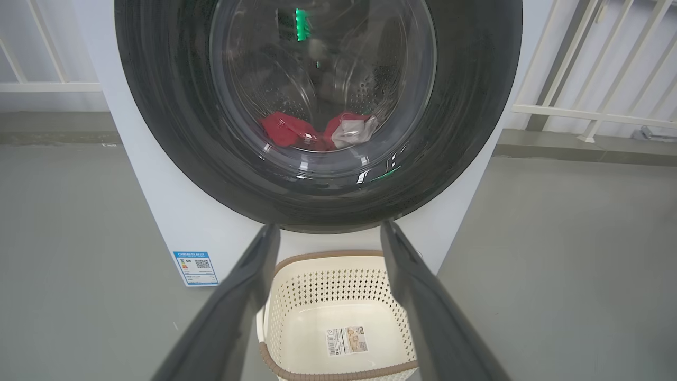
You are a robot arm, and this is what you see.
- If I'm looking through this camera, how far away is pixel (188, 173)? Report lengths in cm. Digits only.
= 39.1
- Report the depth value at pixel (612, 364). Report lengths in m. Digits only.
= 0.505
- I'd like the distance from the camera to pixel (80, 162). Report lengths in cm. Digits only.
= 103.7
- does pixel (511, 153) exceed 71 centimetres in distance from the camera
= Yes
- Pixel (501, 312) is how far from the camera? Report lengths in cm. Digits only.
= 60.6
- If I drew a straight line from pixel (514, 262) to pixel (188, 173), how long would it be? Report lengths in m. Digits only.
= 0.841
